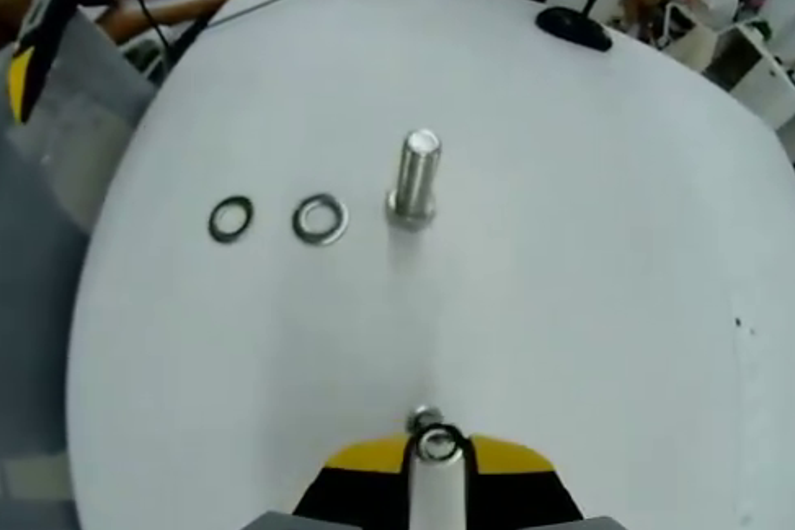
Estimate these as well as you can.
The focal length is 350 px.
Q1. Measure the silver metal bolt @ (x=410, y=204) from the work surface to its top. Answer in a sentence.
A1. In this pose, the height of the silver metal bolt @ (x=410, y=204) is 0.065 m.

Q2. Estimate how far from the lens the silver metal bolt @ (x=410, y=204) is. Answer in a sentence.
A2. From the lens, the silver metal bolt @ (x=410, y=204) is about 0.194 m away.

